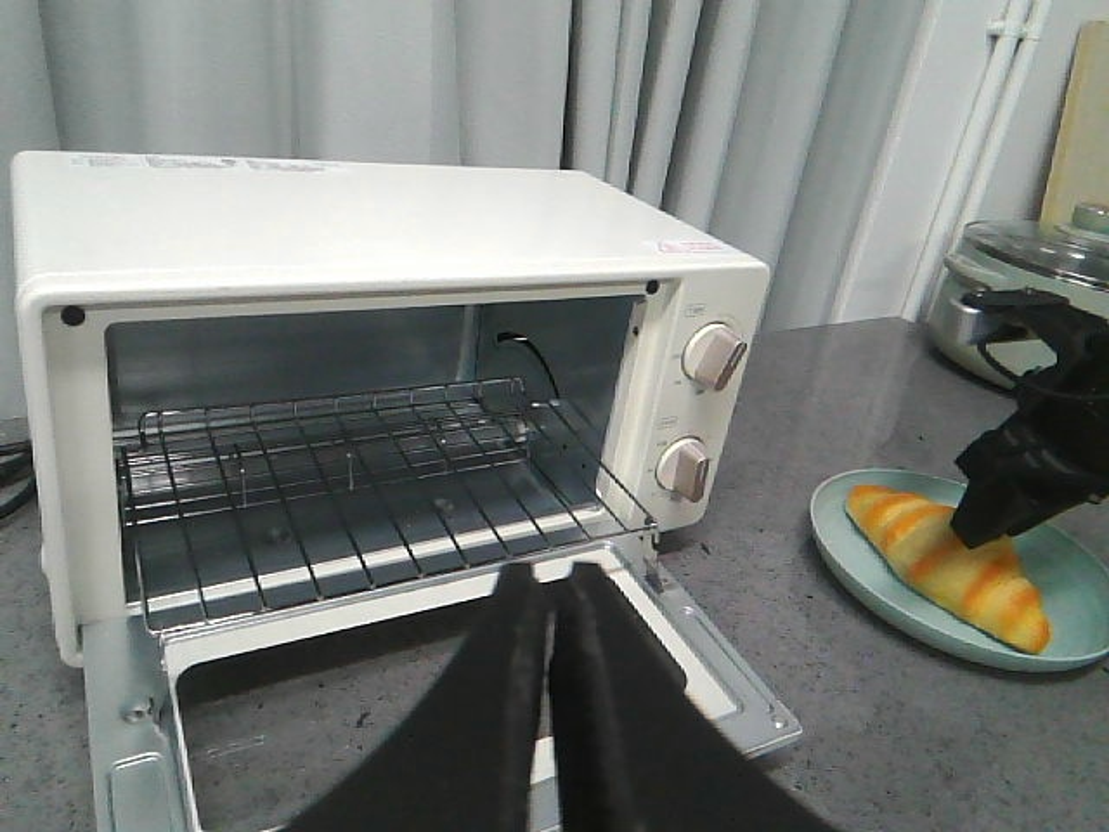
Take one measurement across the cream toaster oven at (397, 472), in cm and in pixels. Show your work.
Actual size: about 35.2 cm
Endpoints: (41, 498), (722, 449)
Apparent size = sqrt((722 - 41)^2 + (498 - 449)^2) = 683 px
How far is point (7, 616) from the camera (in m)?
0.424
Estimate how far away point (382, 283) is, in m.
0.359
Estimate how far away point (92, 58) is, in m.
0.538
